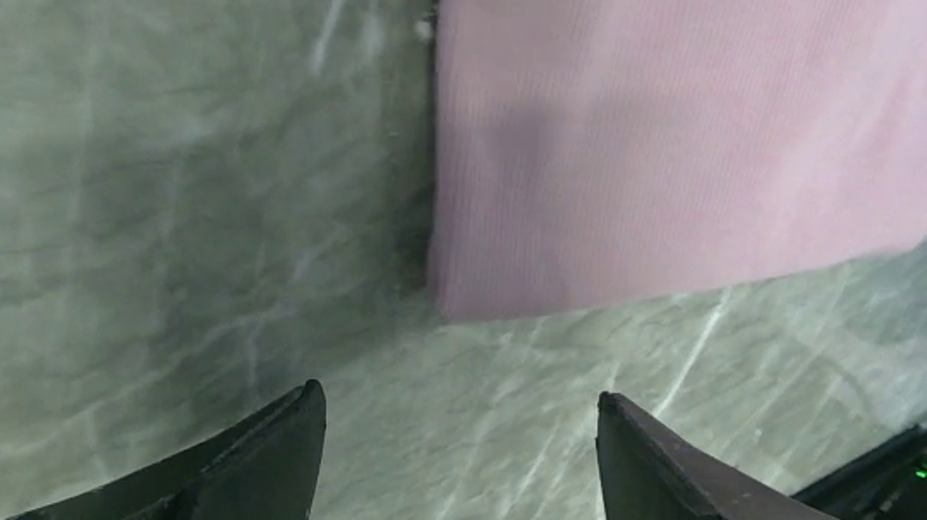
**How far apart are the fingertips and the pink fabric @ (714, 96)? Roughly is fine. Tell me briefly.**
Around 9 cm to the pink fabric.

